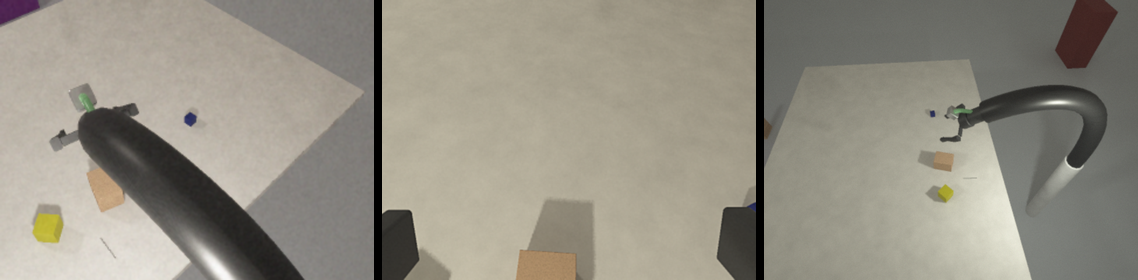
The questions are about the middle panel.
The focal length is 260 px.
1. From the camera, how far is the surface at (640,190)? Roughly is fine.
I'd estimate 40 cm.
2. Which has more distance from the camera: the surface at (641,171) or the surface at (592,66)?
That's the surface at (592,66).
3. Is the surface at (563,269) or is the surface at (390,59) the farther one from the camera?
My answer is the surface at (390,59).
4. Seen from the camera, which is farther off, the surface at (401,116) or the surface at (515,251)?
The surface at (401,116).
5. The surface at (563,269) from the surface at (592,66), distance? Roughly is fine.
The distance is about 42 cm.
